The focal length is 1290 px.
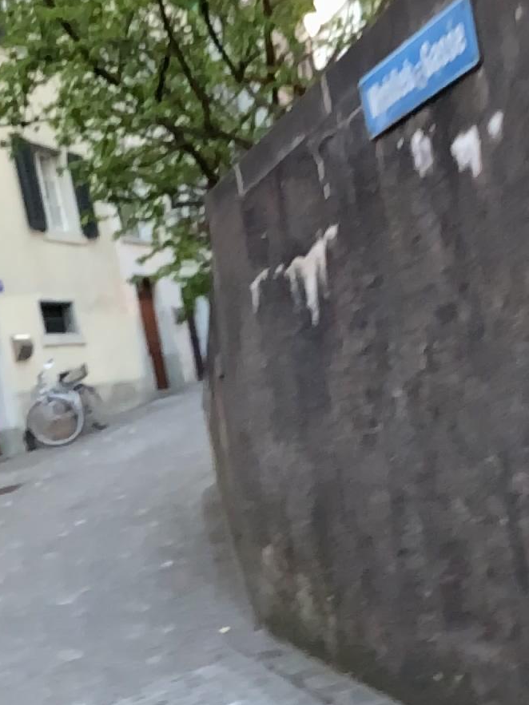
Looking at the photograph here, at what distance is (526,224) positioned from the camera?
3.37m

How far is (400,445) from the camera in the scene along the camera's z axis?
4324mm

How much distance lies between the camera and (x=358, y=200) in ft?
14.9

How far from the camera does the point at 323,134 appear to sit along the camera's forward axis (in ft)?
15.4

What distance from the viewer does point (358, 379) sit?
15.2ft

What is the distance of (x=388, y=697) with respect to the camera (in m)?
4.65

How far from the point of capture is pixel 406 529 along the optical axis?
14.3 feet
